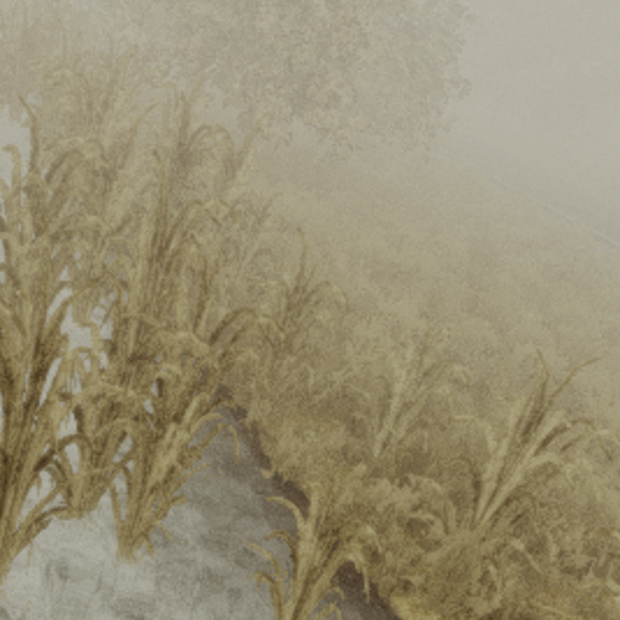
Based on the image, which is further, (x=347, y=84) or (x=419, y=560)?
(x=347, y=84)

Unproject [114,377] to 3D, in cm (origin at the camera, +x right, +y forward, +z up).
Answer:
(-101, 373, -34)

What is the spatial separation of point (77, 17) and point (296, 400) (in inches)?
446

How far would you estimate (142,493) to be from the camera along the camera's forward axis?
400 cm

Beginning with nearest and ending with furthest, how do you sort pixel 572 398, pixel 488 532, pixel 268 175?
pixel 488 532 → pixel 572 398 → pixel 268 175

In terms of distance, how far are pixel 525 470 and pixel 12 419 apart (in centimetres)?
279

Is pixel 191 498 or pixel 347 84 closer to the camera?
pixel 191 498

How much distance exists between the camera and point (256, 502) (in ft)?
16.7

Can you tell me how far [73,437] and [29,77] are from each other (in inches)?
366

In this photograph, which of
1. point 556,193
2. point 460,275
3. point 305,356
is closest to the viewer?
point 305,356

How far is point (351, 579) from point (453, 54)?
16375mm

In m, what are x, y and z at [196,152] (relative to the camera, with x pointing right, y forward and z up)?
(-1.13, 7.06, 1.55)

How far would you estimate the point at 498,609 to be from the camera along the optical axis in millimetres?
4735

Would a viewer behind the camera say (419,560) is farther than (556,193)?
No

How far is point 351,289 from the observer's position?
8.14 m

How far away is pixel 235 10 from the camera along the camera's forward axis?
13.4 metres

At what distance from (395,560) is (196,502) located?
129cm

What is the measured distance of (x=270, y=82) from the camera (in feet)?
43.8

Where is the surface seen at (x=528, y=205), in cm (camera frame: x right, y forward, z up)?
(522, 1892, 262)

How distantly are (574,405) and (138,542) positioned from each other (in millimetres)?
4958

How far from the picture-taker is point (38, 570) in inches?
156

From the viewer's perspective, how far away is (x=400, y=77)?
59.2ft
